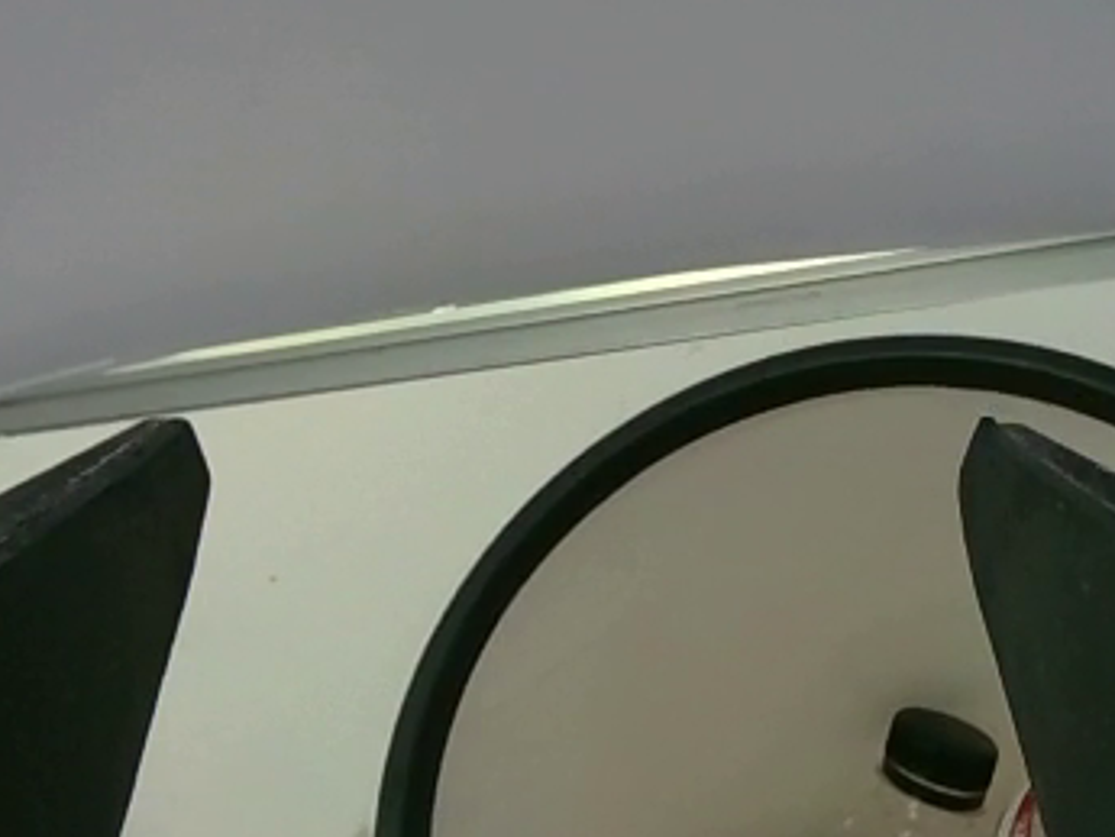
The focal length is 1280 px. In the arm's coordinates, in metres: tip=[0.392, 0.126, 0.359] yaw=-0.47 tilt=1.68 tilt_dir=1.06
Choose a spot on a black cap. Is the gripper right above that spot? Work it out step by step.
Black cap: pixel (942, 757)
Going straight down, the gripper lands: below the picture
Offset right in the picture ≈ 0.010 m
Offset up in the picture ≈ 0.079 m
Picture right, in the arm's axes = (cos(yaw), sin(yaw)) = (cos(-0.47), sin(-0.47)) = (0.892, -0.453)
Picture up, in the arm's axes = (-sin(yaw), cos(yaw)) = (0.453, 0.892)
Move = offset right × picture right + offset up × picture up = 0.010 × (0.892, -0.453) + 0.079 × (0.453, 0.892) = (0.045, 0.066) m
Target = tip + move = (0.392, 0.126) + (0.045, 0.066) = (0.437, 0.192) m
Length of the move = √(0.045² + 0.066²) = 0.080 m
Lined up (within 0.02 m)? 0.080 ≥ 0.02, so no
